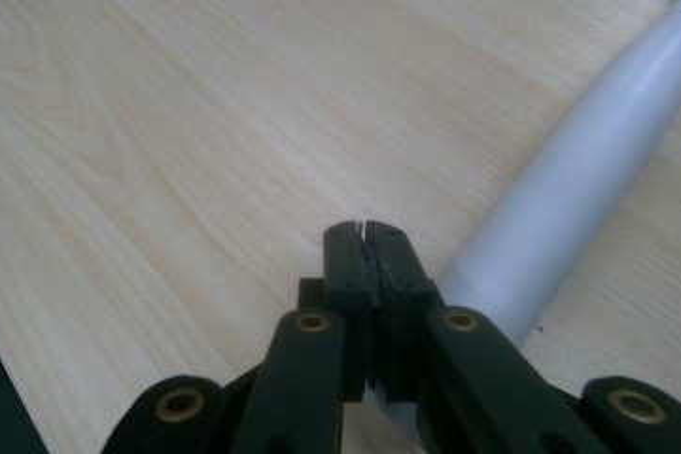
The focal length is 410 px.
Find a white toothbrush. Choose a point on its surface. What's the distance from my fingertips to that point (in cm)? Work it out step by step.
Where the fingertips would meet: pixel (355, 258), depth ≈ 11.2 cm
White toothbrush: pixel (585, 178), depth ≈ 12.2 cm
Ahead = object depth - fingertip depth = 12.2 - 11.2 = 1.0 cm
Right of the fingertips ≈ 7.0 cm
Down from the fingertips ≈ -2.3 cm
Distance = √(ahead² + right² + down²) = √(1.0² + 7.0² + (-2.3)²) = 7.4 cm
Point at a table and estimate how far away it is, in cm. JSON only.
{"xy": [159, 142], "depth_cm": 15.4}
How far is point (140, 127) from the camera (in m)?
0.157
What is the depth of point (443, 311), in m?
0.074
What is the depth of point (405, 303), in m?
0.076
